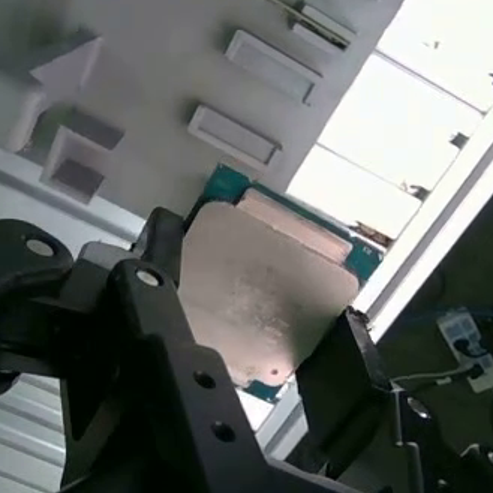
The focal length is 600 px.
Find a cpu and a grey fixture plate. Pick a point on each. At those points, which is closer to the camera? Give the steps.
Cpu: at (270, 295), depth ≈ 14.3 cm
Grey fixture plate: at (186, 47), depth ≈ 34.5 cm
Depths: 14.3 < 34.5
Answer: cpu
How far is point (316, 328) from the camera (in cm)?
14.7
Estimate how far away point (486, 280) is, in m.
1.309
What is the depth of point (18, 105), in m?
0.233
